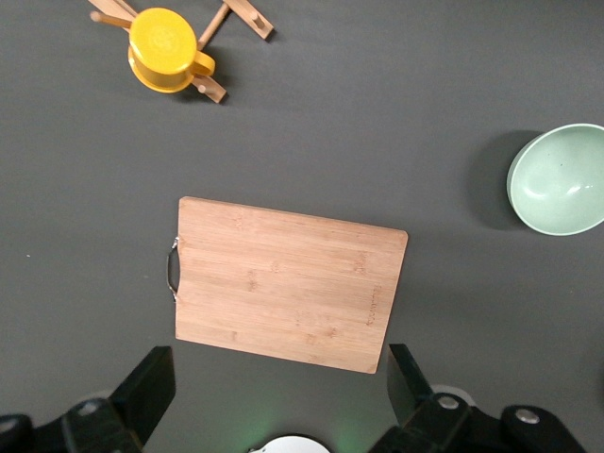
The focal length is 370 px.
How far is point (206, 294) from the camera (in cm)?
57.1
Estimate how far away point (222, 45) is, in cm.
47.5
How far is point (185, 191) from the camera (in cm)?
53.6
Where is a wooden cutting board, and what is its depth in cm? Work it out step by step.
Location: (284, 285)
Edge pixels: (180, 268), (392, 303)
Span in the image = √((392 - 180)² + (303 - 268)²) = 215 px
True span ≈ 32.4 cm
Depth = focal length × true span / span in the image = 370 × 32.4 / 215 = 55.8 cm
